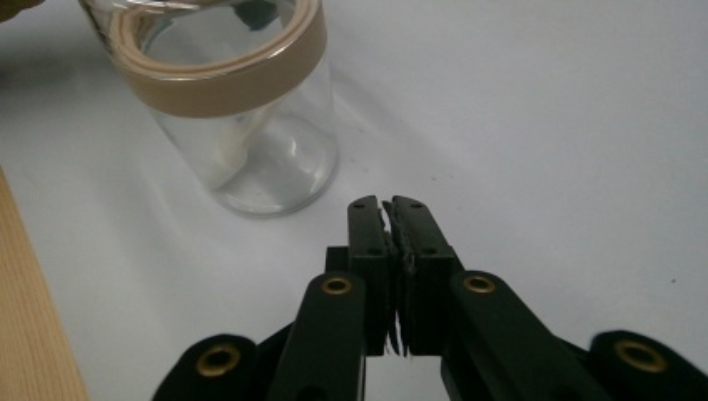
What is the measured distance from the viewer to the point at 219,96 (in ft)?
0.379

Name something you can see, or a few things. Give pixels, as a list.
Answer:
- jar [254,151]

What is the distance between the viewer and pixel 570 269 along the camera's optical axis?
0.562ft

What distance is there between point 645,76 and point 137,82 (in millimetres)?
290

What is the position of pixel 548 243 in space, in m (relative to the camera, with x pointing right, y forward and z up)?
(0.096, 0.179, -0.021)

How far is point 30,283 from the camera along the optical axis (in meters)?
0.178

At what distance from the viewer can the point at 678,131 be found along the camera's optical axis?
0.212m

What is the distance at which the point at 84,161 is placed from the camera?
215 mm

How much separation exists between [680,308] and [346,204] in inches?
6.29

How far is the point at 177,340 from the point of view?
16.2cm

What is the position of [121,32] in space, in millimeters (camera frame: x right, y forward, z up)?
(-81, 125, 58)

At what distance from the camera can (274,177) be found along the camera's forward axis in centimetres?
19.6

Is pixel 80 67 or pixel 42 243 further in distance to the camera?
pixel 80 67

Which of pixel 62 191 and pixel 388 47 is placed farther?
pixel 388 47

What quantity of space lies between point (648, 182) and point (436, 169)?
0.373 ft

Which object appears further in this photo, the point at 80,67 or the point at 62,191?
the point at 80,67

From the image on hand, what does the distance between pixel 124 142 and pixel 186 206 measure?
68mm

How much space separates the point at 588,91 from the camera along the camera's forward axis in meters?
0.230
